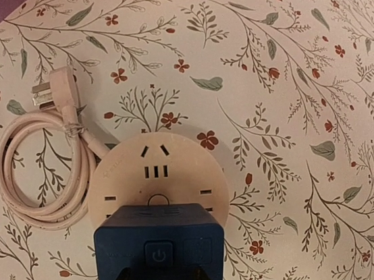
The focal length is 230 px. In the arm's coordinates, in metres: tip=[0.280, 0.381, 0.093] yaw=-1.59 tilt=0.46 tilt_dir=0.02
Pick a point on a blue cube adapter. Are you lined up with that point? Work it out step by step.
Blue cube adapter: pixel (158, 230)
Spot straight below the gripper: (161, 276)
Offset right in the picture ≈ 0.000 m
Offset up in the picture ≈ 0.022 m
Picture right, in the arm's axes = (cos(yaw), sin(yaw)) = (cos(-1.59), sin(-1.59)) = (-0.019, -1.000)
Picture up, in the arm's axes = (-sin(yaw), cos(yaw)) = (1.000, -0.019)
Move = offset right × picture right + offset up × picture up = 0.000 × (-0.019, -1.000) + 0.022 × (1.000, -0.019) = (0.022, 0.000) m
New position = tip + move = (0.280, 0.381) + (0.022, 0.000) = (0.302, 0.381) m
Length of the move = √(0.022² + 0.000²) = 0.022 m
Lined up (within 0.02 m)? 0.022 ≥ 0.02, so no
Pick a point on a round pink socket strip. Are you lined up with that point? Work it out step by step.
Round pink socket strip: pixel (151, 167)
Spot straight below the gripper: (161, 276)
Offset right in the picture ≈ -0.006 m
Offset up in the picture ≈ 0.049 m
Picture right, in the arm's axes = (cos(yaw), sin(yaw)) = (cos(-1.59), sin(-1.59)) = (-0.019, -1.000)
Picture up, in the arm's axes = (-sin(yaw), cos(yaw)) = (1.000, -0.019)
Move = offset right × picture right + offset up × picture up = -0.006 × (-0.019, -1.000) + 0.049 × (1.000, -0.019) = (0.049, 0.005) m
New position = tip + move = (0.280, 0.381) + (0.049, 0.005) = (0.329, 0.386) m
Length of the move = √(0.049² + 0.005²) = 0.049 m
Lined up (within 0.02 m)? 0.049 ≥ 0.02, so no
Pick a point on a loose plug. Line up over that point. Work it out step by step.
Loose plug: pixel (53, 96)
Spot straight below the gripper: (161, 276)
Offset right in the picture ≈ -0.078 m
Offset up in the picture ≈ 0.103 m
Picture right, in the arm's axes = (cos(yaw), sin(yaw)) = (cos(-1.59), sin(-1.59)) = (-0.019, -1.000)
Picture up, in the arm's axes = (-sin(yaw), cos(yaw)) = (1.000, -0.019)
Move = offset right × picture right + offset up × picture up = -0.078 × (-0.019, -1.000) + 0.103 × (1.000, -0.019) = (0.104, 0.076) m
New position = tip + move = (0.280, 0.381) + (0.104, 0.076) = (0.384, 0.457) m
Length of the move = √(0.104² + 0.076²) = 0.129 m
Lined up to begin with (within 0.02 m)? 0.129 ≥ 0.02, so no
